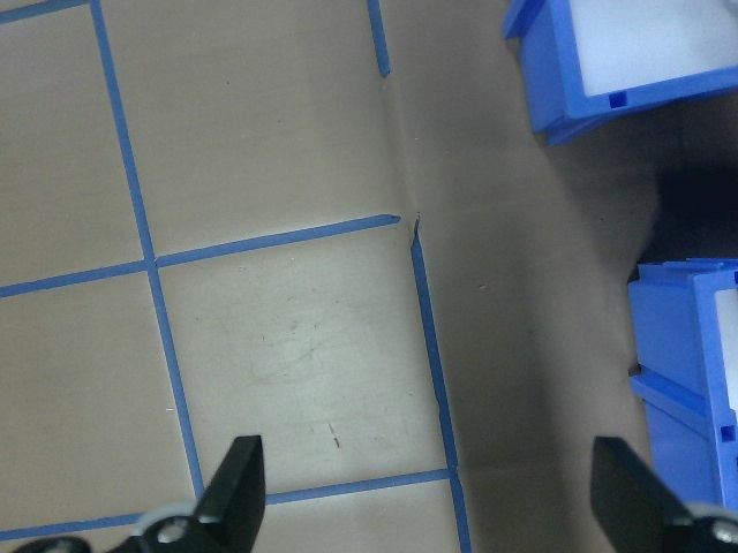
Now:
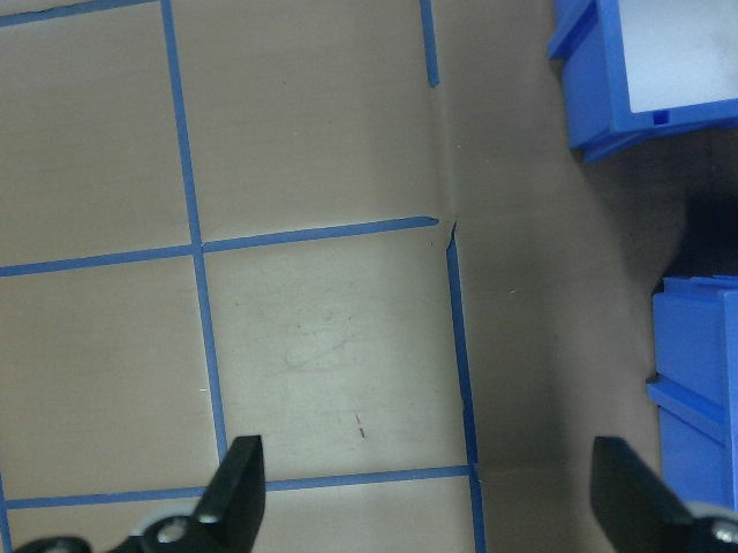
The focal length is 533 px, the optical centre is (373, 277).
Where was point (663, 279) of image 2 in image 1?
[638, 265]
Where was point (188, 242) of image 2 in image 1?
[141, 258]
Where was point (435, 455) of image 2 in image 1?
[414, 460]
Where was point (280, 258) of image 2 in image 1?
[238, 268]
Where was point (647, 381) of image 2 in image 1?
[629, 374]
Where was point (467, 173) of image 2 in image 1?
[427, 166]
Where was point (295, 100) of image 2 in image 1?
[241, 100]
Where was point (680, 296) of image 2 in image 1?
[655, 283]
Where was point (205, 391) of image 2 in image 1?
[172, 410]
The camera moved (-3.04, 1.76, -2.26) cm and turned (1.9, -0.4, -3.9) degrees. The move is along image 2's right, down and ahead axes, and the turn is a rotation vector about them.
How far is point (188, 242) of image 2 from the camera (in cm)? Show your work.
Same point in image 1: (141, 258)
Lens distortion: small
Corrected for the turn = (141, 258) rotated by (-1.9, 0.4, 3.9) degrees = (147, 260)
Parallax in x = 147 - 188 = -41 px
Pixels from centre = 147 - 373 = -226 px
Depth = (focal length * move right - pixels from centre * move ahead) / parallax = (533 * (-3.04) - (-226) * (-2.26)) / (-41) = (-1620.32 - 510.76) / (-41) = -2131.08 / (-41) = 52.0 cm
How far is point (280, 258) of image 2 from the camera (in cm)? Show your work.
Same point in image 1: (238, 268)
Lens distortion: small
Corrected for the turn = (238, 268) rotated by (-1.9, 0.4, 3.9) degrees = (242, 277)
Parallax in x = 242 - 280 = -38 px
Pixels from centre = 242 - 373 = -131 px
Depth = (focal length * move right - pixels from centre * move ahead) / parallax = (533 * (-3.04) - (-131) * (-2.26)) / (-38) = (-1620.32 - 296.06) / (-38) = -1916.38 / (-38) = 50.4 cm
